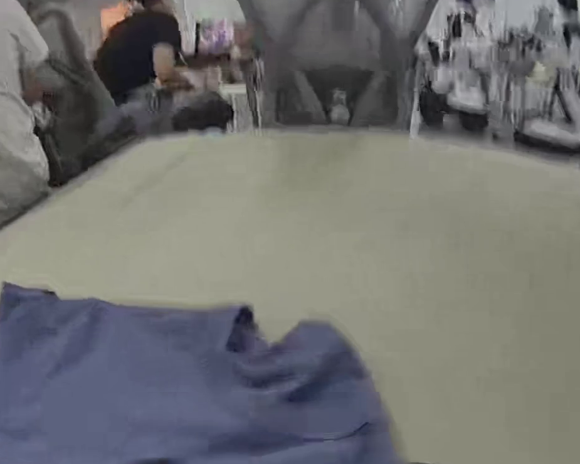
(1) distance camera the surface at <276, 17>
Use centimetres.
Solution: Somewhere near 82.1 centimetres.
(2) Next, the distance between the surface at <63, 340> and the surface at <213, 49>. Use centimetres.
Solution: Roughly 133.8 centimetres in a straight line.
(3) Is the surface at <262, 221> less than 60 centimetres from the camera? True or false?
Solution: true
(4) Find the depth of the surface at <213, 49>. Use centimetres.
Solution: The camera is 131.2 centimetres from the surface at <213, 49>.
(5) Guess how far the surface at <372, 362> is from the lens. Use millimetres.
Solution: Its depth is about 232 millimetres.
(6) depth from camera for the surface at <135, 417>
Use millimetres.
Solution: Roughly 193 millimetres from the viewpoint.
